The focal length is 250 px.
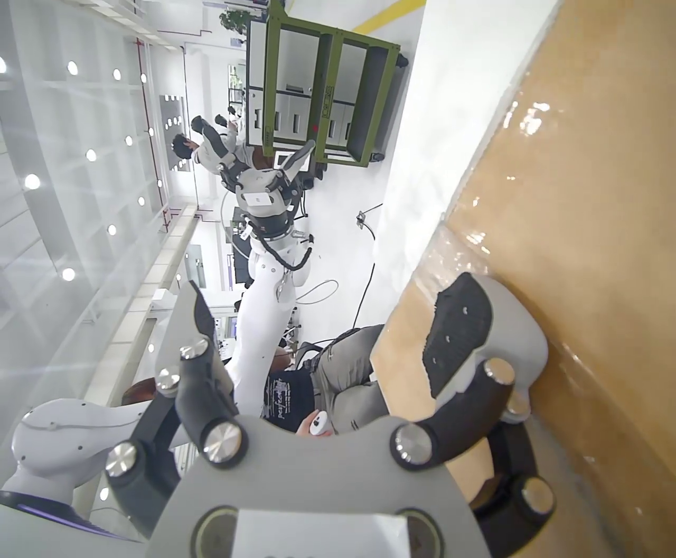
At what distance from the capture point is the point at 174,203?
5.97 m

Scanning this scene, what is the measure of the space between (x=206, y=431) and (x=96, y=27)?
7.30m

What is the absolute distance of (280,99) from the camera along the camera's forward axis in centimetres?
147.1

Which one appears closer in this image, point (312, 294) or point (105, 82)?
point (312, 294)

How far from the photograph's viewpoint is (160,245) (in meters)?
5.80

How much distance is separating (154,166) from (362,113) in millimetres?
6393

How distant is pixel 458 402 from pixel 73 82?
21.153ft

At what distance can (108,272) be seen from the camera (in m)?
4.88

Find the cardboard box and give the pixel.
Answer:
[581, 212]

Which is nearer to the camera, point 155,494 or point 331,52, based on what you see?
point 155,494

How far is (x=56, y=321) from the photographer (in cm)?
377.9

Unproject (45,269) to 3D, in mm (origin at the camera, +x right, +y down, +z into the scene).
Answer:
(-4179, -36, 3608)

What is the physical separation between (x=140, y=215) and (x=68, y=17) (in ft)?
11.93

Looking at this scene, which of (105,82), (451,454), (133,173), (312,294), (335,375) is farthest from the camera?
(133,173)

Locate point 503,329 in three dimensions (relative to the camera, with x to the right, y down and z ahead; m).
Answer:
(0.048, 0.015, 0.065)

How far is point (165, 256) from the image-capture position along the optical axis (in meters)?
5.59

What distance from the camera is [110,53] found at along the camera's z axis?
14.820 feet

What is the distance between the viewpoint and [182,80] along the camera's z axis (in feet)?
17.56
